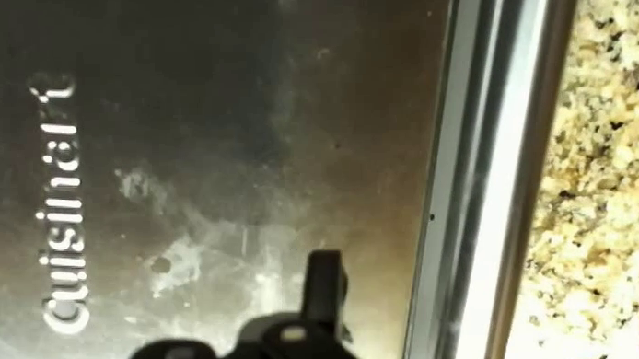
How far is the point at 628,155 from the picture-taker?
344mm

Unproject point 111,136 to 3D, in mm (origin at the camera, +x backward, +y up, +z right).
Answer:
(-197, 12, -58)

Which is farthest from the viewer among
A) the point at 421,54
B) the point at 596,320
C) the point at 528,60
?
the point at 596,320

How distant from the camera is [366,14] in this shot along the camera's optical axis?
19.5cm

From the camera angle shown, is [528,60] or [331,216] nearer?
[528,60]

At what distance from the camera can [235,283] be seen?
213 millimetres

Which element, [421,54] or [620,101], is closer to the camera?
[421,54]

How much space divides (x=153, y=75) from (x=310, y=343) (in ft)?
0.34

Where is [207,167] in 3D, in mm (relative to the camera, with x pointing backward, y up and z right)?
(-200, 3, -32)

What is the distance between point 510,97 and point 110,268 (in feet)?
0.43

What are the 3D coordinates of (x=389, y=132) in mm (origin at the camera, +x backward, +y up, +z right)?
(-211, 15, 22)

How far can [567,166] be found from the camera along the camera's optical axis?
1.142 ft

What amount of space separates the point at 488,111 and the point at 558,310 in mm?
266

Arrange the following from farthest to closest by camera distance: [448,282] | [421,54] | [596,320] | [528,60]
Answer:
1. [596,320]
2. [421,54]
3. [448,282]
4. [528,60]

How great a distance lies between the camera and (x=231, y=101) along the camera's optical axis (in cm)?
19.4

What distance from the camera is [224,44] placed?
0.19 m

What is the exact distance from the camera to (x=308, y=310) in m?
0.13

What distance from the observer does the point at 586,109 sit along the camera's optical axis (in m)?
0.34

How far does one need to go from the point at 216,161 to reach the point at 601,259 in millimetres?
252

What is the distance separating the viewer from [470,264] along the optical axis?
0.15 m

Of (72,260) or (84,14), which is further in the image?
(72,260)

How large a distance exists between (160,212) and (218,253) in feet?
0.07

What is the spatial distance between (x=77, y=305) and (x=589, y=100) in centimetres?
25.7
